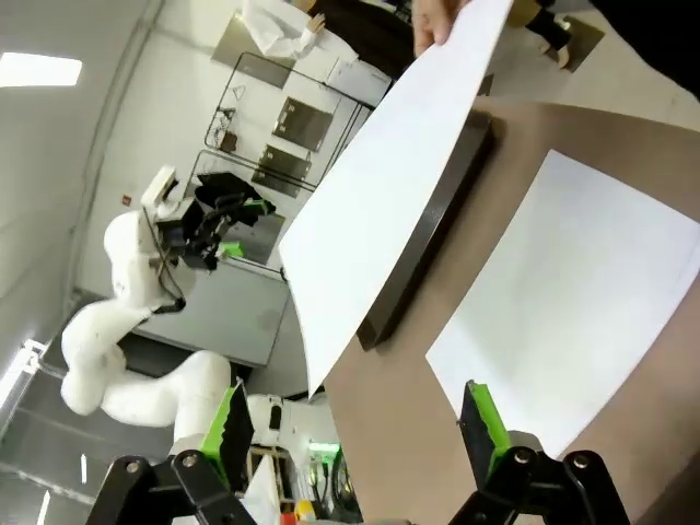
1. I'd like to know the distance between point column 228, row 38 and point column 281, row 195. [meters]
I'd say 1.835 meters.
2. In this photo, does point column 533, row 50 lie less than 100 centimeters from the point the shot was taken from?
No
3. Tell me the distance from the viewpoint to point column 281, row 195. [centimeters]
Somewhere near 428.7 centimeters.
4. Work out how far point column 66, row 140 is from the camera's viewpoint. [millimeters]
That's 2630 millimeters.
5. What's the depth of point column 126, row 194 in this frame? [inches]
Estimated at 152.2 inches.
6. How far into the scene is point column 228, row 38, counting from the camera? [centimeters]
342.1 centimeters.
